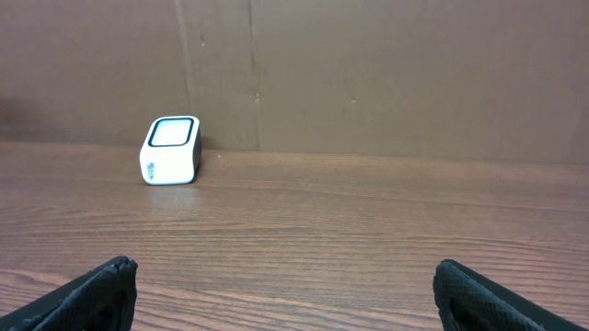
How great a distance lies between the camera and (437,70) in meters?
0.538

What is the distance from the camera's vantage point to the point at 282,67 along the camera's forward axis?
577mm

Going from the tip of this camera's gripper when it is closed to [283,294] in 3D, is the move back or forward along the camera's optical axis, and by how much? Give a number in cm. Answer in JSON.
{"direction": "forward", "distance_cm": 21.5}

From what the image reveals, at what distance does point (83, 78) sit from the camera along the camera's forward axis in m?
0.653

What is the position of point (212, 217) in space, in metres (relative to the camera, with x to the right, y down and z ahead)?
(-0.117, 0.078, 0.436)

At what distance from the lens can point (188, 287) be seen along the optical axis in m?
0.321

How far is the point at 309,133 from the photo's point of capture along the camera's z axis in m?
0.625

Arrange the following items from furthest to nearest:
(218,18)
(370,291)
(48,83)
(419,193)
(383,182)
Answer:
(48,83) > (218,18) > (383,182) > (419,193) > (370,291)

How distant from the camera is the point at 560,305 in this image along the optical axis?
0.959 ft

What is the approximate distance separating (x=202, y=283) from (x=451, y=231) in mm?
321

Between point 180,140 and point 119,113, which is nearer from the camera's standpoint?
point 180,140

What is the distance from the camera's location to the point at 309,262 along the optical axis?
350 mm

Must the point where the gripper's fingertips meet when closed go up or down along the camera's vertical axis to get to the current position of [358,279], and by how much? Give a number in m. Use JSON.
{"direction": "down", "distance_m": 0.092}

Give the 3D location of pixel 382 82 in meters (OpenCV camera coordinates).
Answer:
(0.170, -0.155, 0.561)

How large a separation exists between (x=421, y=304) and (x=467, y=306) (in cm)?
25.5

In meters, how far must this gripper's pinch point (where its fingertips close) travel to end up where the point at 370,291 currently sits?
0.251

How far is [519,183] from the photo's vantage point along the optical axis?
50.9cm

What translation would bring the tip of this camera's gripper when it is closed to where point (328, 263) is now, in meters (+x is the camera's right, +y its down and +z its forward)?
(0.042, 0.081, 0.253)

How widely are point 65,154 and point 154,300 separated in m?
0.523

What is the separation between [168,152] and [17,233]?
0.743 feet

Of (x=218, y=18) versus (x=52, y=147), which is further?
(x=52, y=147)

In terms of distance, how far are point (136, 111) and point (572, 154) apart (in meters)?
0.895

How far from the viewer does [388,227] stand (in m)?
0.407

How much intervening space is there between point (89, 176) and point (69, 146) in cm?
21.0

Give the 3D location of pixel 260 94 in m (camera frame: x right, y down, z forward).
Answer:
(-0.063, -0.142, 0.605)

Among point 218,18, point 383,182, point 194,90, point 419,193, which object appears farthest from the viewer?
point 194,90
